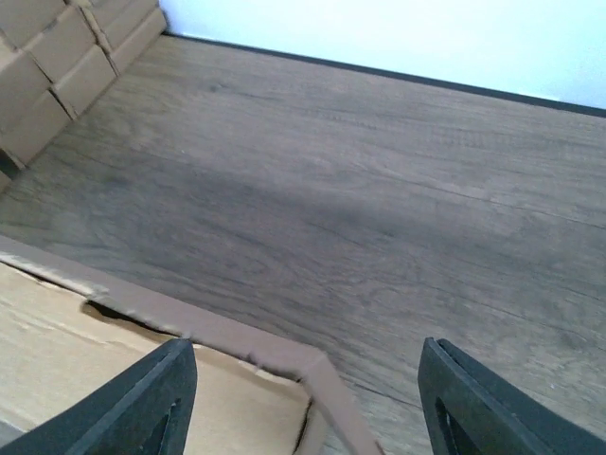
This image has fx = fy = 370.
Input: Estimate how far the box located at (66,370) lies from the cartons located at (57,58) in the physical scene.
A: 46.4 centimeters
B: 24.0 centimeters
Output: A
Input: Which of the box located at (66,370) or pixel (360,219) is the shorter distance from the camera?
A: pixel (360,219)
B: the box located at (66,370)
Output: B
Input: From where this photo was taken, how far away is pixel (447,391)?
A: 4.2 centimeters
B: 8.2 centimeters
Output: B
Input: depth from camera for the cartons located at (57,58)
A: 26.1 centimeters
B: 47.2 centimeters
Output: B
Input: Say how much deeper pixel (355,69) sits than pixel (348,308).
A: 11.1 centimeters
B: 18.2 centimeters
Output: B
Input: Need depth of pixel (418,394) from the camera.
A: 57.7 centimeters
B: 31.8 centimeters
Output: B
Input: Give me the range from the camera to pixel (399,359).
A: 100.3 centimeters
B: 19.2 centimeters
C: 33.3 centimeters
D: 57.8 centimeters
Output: C
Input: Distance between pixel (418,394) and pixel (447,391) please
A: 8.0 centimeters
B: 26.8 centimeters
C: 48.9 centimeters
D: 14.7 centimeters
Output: B
